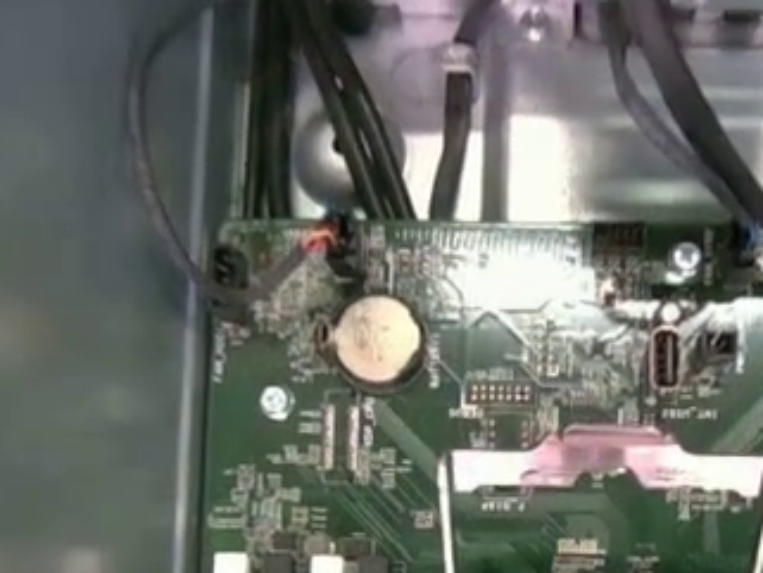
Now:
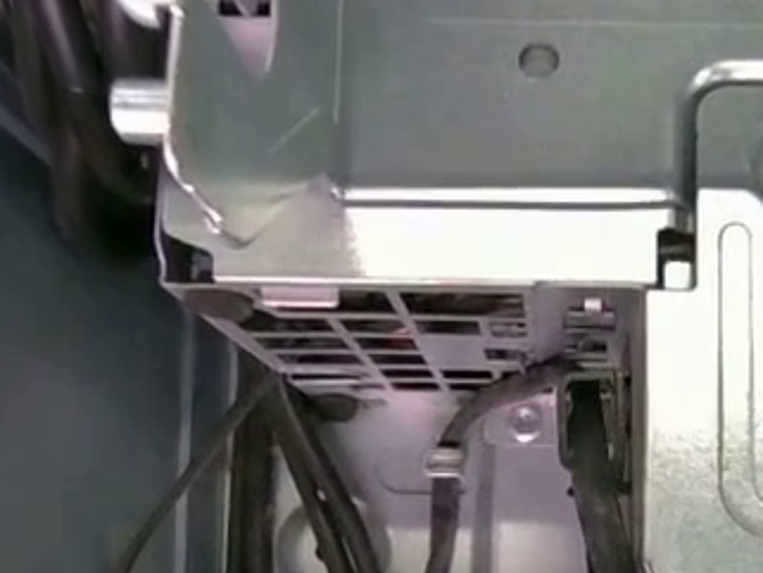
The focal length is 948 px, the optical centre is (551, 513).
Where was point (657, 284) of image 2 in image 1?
out of view
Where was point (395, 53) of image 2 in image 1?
out of view
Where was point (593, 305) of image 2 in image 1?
out of view
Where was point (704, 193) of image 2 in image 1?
out of view
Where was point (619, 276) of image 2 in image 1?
out of view
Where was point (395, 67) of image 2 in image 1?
out of view
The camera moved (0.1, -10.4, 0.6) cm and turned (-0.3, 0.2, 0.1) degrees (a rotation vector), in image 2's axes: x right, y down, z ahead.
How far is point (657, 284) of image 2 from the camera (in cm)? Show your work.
In image 1: out of view, so can't triangulate
Depth ~ 14.2 cm
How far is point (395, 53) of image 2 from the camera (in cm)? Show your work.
In image 1: out of view, so can't triangulate
Depth ~ 14.1 cm
